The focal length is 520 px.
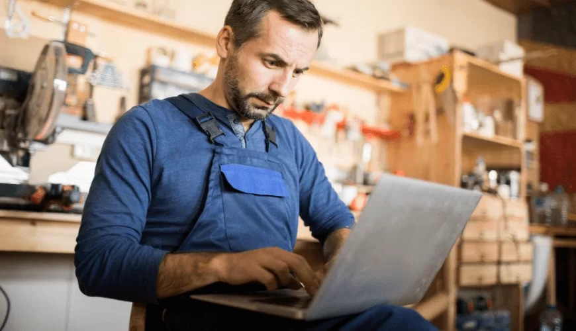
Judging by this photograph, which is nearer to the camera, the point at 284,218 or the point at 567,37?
the point at 284,218

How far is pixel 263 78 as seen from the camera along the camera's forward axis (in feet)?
4.05

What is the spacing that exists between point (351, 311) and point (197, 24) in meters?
2.23

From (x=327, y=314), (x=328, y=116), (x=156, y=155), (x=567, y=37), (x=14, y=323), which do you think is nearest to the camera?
(x=327, y=314)

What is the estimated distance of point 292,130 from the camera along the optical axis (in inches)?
58.6

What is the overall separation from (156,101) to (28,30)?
4.14 ft

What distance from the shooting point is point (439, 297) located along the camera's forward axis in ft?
10.1

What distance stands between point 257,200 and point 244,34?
40 cm

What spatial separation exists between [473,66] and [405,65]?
1.48ft

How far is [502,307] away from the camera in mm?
3648

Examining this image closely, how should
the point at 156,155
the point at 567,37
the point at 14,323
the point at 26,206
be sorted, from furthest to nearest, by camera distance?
the point at 567,37
the point at 14,323
the point at 26,206
the point at 156,155

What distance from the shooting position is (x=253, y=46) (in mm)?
1236

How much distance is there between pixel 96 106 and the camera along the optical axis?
237cm

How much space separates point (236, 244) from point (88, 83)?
1474mm

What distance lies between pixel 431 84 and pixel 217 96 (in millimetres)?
2443

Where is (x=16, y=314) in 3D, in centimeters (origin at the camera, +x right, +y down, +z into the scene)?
(-106, 58, 205)

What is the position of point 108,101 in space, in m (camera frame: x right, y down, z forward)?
(-0.82, -0.29, 2.40)

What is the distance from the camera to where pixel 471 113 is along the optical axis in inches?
140

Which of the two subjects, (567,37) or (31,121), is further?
(567,37)

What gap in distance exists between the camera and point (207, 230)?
1.10 meters

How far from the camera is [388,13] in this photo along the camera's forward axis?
3805mm

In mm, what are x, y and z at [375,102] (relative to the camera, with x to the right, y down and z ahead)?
(616, -444, 3676)

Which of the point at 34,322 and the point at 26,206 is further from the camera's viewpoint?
the point at 34,322
